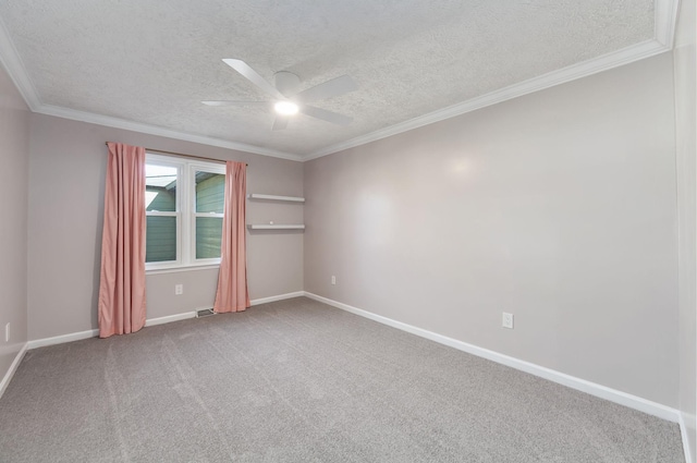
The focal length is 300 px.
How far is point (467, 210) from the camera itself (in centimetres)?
293

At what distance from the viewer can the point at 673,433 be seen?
177 cm

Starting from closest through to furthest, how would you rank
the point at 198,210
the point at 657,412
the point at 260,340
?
the point at 657,412 < the point at 260,340 < the point at 198,210

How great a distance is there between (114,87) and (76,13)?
39.3 inches

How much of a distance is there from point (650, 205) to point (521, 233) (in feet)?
2.63

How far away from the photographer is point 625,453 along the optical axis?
1615mm

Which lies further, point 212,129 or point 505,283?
point 212,129

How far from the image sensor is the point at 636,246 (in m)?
2.02

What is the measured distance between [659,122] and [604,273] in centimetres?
103

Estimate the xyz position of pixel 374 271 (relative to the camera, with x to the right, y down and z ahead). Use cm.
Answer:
(33, 52, 393)

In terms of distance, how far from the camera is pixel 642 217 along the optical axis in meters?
1.99

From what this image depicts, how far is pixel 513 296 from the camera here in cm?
261

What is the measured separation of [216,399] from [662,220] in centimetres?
318

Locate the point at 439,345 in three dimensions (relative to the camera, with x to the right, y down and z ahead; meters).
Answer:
(0.92, 1.16, 3.08)

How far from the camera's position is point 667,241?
192 cm

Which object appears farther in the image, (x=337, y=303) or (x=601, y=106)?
(x=337, y=303)

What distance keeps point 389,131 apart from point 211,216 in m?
2.66

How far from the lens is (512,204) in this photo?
8.58 ft

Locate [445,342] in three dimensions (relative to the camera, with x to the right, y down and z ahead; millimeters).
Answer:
(996, 1135, 3100)

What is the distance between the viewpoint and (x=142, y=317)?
3.52 m

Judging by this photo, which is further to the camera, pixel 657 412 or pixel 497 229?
pixel 497 229

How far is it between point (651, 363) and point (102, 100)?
4834mm

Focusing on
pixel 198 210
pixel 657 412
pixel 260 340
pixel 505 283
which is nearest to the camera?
pixel 657 412
